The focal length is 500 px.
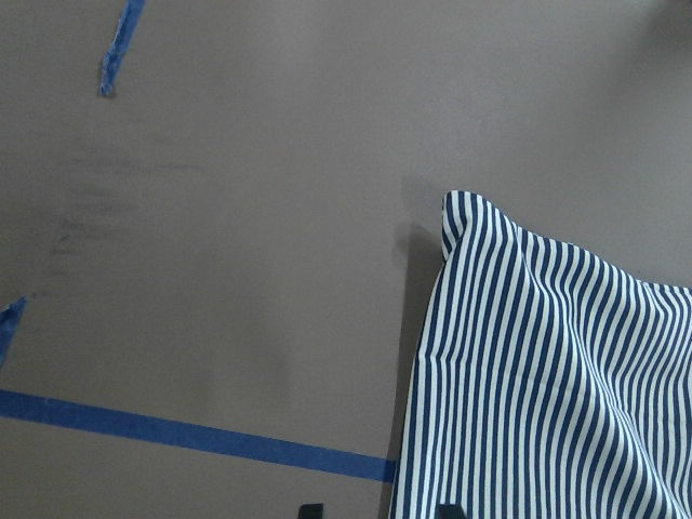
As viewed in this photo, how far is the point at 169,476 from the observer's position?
0.686 feet

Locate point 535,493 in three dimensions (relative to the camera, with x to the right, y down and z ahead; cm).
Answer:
(9.3, 11.3, 24.6)

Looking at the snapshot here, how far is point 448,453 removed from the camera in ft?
0.788

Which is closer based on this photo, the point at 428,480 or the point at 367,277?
the point at 428,480

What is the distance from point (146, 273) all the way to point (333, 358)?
0.095 meters

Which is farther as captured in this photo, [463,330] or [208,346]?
[463,330]

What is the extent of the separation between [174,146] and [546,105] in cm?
23.1

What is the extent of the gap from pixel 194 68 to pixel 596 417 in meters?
0.273

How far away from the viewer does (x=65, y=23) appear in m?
0.250

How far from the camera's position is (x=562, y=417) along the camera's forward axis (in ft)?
0.838

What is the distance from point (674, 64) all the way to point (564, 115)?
4.77 inches

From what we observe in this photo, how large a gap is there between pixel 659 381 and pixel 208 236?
0.261m

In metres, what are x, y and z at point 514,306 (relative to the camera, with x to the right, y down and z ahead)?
(0.086, 0.023, 0.258)

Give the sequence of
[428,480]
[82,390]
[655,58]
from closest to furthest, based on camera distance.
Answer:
[82,390], [428,480], [655,58]

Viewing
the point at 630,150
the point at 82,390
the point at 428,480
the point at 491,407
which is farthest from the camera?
the point at 630,150

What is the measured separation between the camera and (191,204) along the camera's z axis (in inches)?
9.56

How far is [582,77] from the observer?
1.113 feet

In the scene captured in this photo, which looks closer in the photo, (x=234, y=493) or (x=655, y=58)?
(x=234, y=493)

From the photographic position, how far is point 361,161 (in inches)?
10.84

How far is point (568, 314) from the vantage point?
26.7 centimetres

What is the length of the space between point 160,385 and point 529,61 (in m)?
0.295

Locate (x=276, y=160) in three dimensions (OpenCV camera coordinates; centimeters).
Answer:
(-3.7, -5.3, 26.1)

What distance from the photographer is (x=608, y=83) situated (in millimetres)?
344
